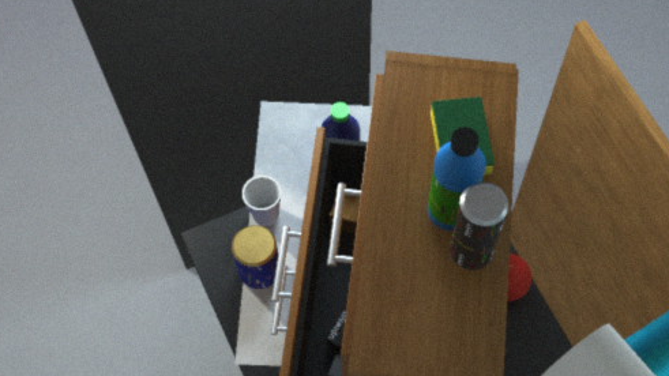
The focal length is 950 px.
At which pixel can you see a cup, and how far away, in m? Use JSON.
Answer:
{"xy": [263, 198], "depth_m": 1.709}

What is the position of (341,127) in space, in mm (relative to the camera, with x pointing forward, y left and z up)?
(1595, -12, 100)

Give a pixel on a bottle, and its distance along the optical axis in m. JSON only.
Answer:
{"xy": [454, 176], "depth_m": 1.052}

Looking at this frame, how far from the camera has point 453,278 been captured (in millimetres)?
1135

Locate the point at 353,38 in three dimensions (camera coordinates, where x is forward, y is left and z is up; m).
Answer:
(2.028, -0.042, 0.313)

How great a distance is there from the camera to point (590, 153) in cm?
186.0

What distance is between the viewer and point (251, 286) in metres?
1.645

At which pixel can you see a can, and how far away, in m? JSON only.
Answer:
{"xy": [478, 225], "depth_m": 1.025}

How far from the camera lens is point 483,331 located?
1.103m

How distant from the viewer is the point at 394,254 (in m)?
1.151

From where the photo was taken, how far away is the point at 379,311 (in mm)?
1118

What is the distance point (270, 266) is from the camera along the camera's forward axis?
158.4 cm

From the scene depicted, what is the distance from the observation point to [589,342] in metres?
0.871
